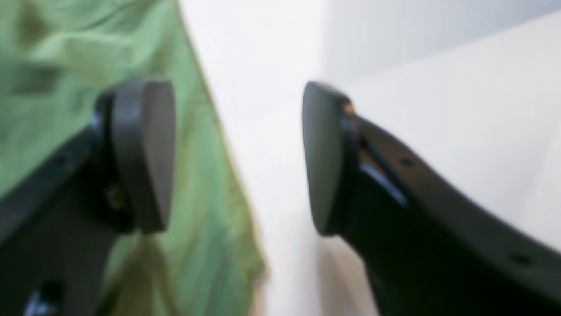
How far would I have to move to get from the spot at (9, 46) to the spot at (265, 263) in a straight line? Answer: That's roughly 0.180 m.
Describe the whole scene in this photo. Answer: A dark two-fingered gripper reaches in from the bottom of a blurry view. Rumpled green cloth covers much of the left side, and a plain pale surface takes up most of the right.
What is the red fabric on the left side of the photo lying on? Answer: The fabric is green, on a white surface.
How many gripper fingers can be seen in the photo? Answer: There are two gripper fingers.
